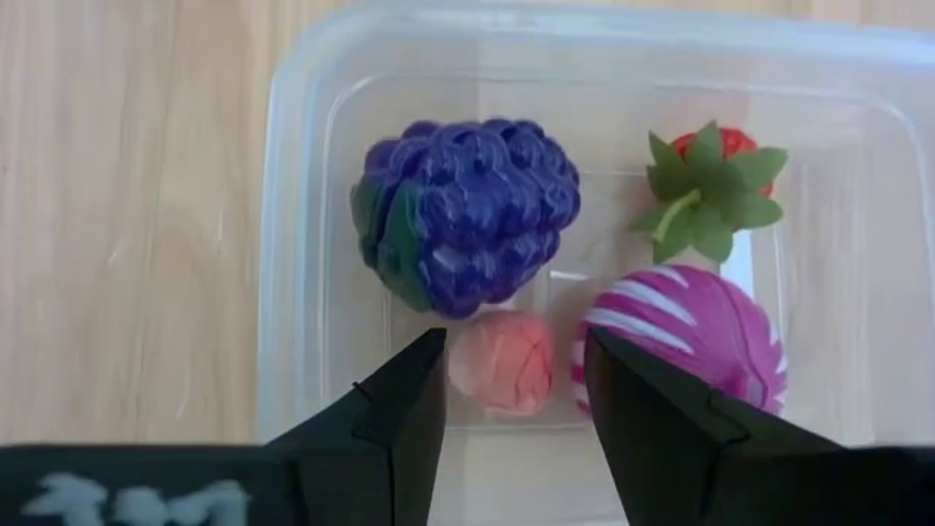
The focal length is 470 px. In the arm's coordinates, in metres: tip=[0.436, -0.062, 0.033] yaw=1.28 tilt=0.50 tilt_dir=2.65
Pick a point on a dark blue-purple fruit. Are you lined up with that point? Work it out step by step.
Dark blue-purple fruit: pixel (462, 214)
Going straight down, the gripper lands at: (506, 344)
Gap right in the image ≈ -0.014 m
Gap up in the image ≈ 0.028 m
Image right, in the arm's axes = (cos(yaw), sin(yaw)) = (cos(1.28), sin(1.28)) = (0.287, 0.958)
Image up, in the arm's axes = (-sin(yaw), cos(yaw)) = (-0.958, 0.287)
Move = gap right × image right + gap up × image up = -0.014 × (0.287, 0.958) + 0.028 × (-0.958, 0.287) = (-0.031, -0.005) m
New position = tip + move = (0.436, -0.062) + (-0.031, -0.005) = (0.405, -0.067) m
Length of the move = √((-0.031)² + (-0.005)²) = 0.031 m
Lined up (within 0.02 m)? 0.031 ≥ 0.02, so no
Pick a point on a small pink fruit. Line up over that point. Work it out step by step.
Small pink fruit: pixel (501, 363)
Going straight down, the gripper lands at: (506, 344)
Gap right in the image ≈ -0.002 m
Gap up in the image ≈ -0.005 m
Image right, in the arm's axes = (cos(yaw), sin(yaw)) = (cos(1.28), sin(1.28)) = (0.287, 0.958)
Image up, in the arm's axes = (-sin(yaw), cos(yaw)) = (-0.958, 0.287)
Move = gap right × image right + gap up × image up = -0.002 × (0.287, 0.958) + (-0.005) × (-0.958, 0.287) = (0.004, -0.003) m
New position = tip + move = (0.436, -0.062) + (0.004, -0.003) = (0.440, -0.065) m
Length of the move = √(0.004² + (-0.003)²) = 0.005 m
Lined up before the move (within 0.02 m)? 0.005 < 0.02, so yes
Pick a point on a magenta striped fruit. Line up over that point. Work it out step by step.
Magenta striped fruit: pixel (681, 344)
Going straight down, the gripper lands at: (506, 344)
Gap right in the image ≈ 0.039 m
Gap up in the image ≈ 0.000 m
Image right, in the arm's axes = (cos(yaw), sin(yaw)) = (cos(1.28), sin(1.28)) = (0.287, 0.958)
Image up, in the arm's axes = (-sin(yaw), cos(yaw)) = (-0.958, 0.287)
Move = gap right × image right + gap up × image up = 0.039 × (0.287, 0.958) + 0.000 × (-0.958, 0.287) = (0.011, 0.037) m
New position = tip + move = (0.436, -0.062) + (0.011, 0.037) = (0.447, -0.025) m
Length of the move = √(0.011² + 0.037²) = 0.039 m
Lined up before the move (within 0.02 m)? 0.039 ≥ 0.02, so no
